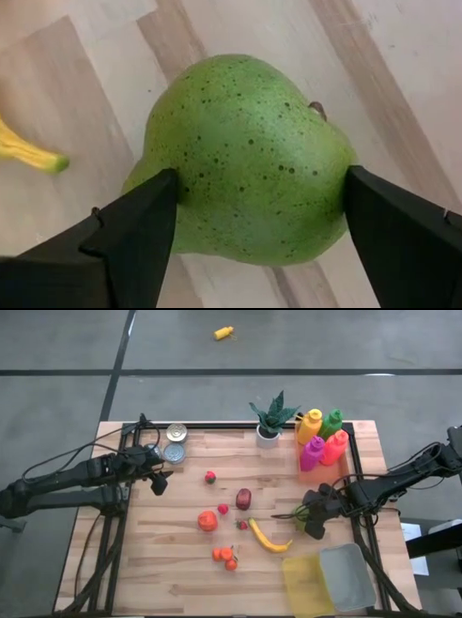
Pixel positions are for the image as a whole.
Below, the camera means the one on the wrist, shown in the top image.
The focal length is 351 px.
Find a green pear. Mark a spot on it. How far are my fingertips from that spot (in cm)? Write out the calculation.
Where the fingertips would meet: pixel (268, 188), depth ≈ 10.9 cm
Green pear: pixel (247, 164), depth ≈ 10.0 cm
Ahead = object depth − fingertip depth = 10.0 − 10.9 = -0.9 cm
Right of the fingertips ≈ -0.7 cm
Down from the fingertips ≈ -0.8 cm
Straight-line distance = √(ahead² + right² + down²) = √((-0.9)² + (-0.7)² + (-0.8)²) = 1.4 cm
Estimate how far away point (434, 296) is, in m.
0.066
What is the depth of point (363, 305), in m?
0.162
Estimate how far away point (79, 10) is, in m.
0.181
